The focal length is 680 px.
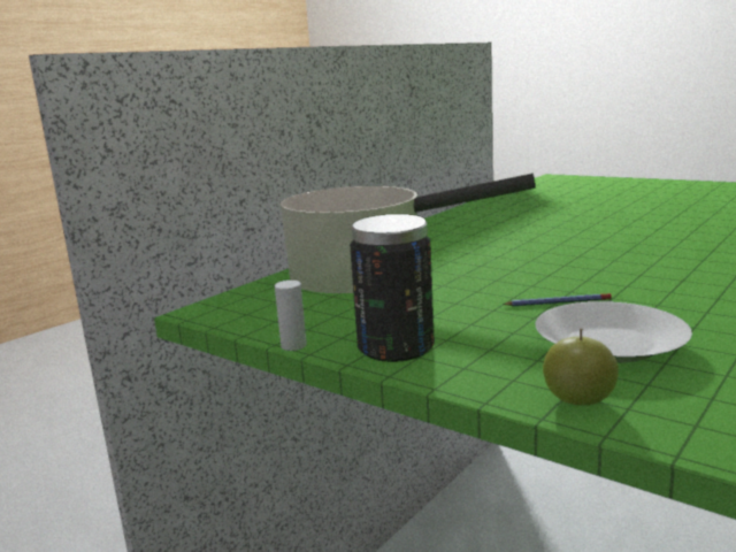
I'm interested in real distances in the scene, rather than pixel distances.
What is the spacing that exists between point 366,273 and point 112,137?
51.5cm

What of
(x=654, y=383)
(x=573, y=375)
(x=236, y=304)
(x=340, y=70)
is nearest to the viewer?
(x=573, y=375)

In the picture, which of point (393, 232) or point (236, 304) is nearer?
point (393, 232)

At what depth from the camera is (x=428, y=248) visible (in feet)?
2.27

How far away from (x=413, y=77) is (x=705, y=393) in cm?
110.8

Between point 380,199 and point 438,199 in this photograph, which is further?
point 380,199

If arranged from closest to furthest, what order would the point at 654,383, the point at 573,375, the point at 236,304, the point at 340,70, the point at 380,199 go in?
the point at 573,375, the point at 654,383, the point at 236,304, the point at 380,199, the point at 340,70

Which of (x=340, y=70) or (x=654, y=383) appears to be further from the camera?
(x=340, y=70)

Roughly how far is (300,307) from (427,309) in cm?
14.2

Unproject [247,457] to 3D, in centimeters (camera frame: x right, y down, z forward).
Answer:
(-22.8, 34.4, 128.8)

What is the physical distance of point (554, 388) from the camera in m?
0.59

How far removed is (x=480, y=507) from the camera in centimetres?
182.4

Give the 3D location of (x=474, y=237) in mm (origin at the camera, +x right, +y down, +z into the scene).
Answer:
(186, -68, 1192)

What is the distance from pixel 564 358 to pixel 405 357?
0.18m

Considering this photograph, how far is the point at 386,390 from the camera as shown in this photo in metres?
0.66

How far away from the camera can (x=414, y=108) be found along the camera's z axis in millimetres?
1562

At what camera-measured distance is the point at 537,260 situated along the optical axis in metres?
1.03

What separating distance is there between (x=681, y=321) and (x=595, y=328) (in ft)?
0.29

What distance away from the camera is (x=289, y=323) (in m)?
0.75

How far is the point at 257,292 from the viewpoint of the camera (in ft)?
3.18

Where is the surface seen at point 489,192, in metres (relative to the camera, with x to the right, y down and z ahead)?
(0.166, -0.114, 0.932)

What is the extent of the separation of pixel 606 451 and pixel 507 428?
85 millimetres

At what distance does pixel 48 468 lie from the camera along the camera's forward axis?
214.7 centimetres
